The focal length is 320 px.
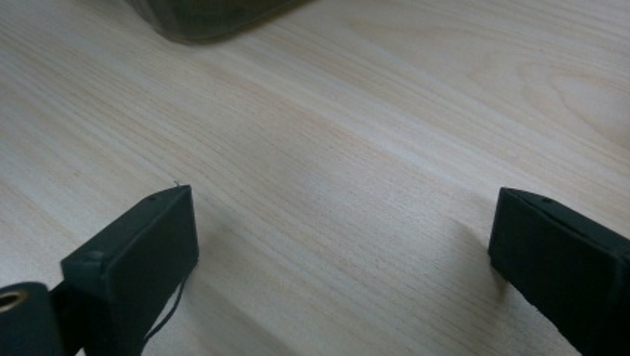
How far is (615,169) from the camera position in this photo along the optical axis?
0.372 feet

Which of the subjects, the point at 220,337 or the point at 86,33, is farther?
the point at 86,33

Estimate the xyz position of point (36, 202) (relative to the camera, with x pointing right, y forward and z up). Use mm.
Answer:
(-93, 107, -8)

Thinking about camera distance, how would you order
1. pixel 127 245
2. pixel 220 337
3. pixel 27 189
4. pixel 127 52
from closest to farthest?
pixel 127 245
pixel 220 337
pixel 27 189
pixel 127 52

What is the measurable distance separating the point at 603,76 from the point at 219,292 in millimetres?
172

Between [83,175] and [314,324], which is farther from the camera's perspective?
[83,175]

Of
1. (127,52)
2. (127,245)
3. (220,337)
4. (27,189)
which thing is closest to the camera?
(127,245)

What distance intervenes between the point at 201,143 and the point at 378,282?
78mm

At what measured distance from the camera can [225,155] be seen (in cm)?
11.6

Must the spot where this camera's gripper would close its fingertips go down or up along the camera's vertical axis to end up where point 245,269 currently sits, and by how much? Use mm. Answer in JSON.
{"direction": "down", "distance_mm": 21}

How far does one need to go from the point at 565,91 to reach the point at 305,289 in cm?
13.0

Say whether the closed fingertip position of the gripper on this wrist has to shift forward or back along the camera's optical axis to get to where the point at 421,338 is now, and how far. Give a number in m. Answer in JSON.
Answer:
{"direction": "back", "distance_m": 0.023}

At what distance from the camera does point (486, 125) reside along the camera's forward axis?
0.122 metres

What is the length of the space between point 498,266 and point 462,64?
0.086 meters

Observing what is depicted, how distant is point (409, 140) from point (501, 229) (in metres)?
0.048

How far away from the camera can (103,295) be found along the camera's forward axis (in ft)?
0.174

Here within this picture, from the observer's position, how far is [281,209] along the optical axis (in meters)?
0.106

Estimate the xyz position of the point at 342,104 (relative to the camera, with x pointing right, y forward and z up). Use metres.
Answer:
(0.011, 0.127, 0.029)

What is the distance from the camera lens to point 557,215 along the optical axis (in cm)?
6.8

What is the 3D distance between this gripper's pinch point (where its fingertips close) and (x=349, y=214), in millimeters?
9

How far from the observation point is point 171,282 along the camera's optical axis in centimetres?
7.2

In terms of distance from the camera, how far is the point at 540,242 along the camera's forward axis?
70 millimetres

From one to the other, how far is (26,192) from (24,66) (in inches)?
2.50

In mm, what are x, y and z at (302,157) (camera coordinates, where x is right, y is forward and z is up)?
(-4, 115, 7)

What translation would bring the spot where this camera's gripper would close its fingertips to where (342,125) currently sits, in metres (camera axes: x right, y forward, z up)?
(0.002, 0.010, 0.026)

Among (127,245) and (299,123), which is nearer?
(127,245)

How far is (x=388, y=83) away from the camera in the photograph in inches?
5.19
